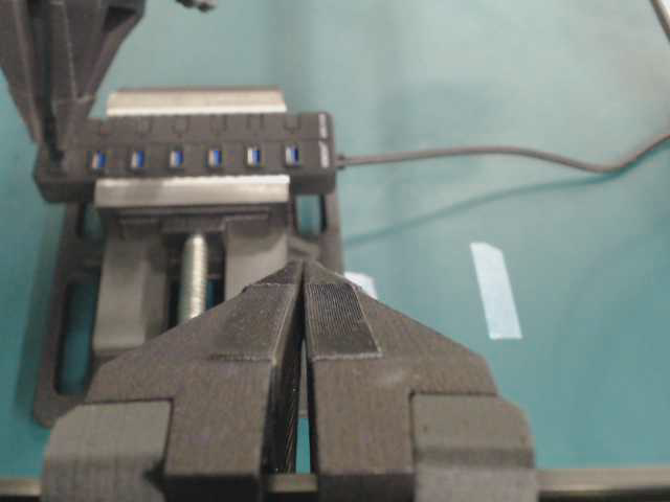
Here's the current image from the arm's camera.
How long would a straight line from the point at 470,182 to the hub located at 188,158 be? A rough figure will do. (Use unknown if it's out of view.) Approximately 0.18 m.
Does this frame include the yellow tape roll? No.
